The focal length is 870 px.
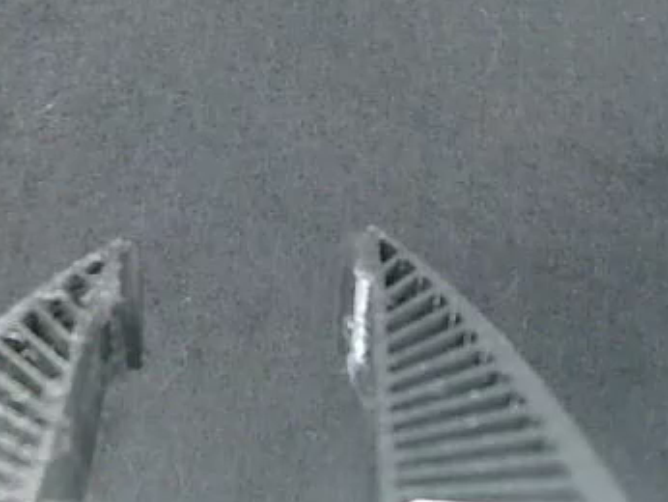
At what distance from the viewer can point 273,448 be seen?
221 mm

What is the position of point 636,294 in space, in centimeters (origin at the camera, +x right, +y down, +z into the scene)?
(8.0, 1.1, 25.2)

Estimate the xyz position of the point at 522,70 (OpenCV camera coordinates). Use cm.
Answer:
(5.4, -5.2, 25.8)

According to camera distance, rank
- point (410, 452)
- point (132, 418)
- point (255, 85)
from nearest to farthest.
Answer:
point (410, 452) < point (132, 418) < point (255, 85)

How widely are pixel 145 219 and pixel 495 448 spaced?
143 millimetres

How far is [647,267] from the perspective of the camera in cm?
25.4

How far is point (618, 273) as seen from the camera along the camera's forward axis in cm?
25.2

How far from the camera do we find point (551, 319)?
0.245 m

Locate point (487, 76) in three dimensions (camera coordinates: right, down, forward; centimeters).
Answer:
(4.4, -5.0, 25.5)

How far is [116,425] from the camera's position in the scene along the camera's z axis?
0.214 meters

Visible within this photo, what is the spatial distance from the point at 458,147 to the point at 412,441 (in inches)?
6.21

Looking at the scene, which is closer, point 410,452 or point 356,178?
point 410,452

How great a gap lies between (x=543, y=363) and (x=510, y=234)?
3.4 centimetres

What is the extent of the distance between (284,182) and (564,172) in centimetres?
7.9

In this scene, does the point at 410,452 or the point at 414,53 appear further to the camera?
the point at 414,53

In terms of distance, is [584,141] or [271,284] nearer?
[271,284]

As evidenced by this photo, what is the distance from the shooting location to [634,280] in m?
0.252

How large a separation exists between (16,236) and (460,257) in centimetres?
11.7

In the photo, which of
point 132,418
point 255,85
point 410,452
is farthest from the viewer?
point 255,85

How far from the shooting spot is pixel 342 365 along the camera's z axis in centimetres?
22.4

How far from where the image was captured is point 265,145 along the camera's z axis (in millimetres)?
236

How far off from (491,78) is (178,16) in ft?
0.297

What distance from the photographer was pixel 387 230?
0.239 meters
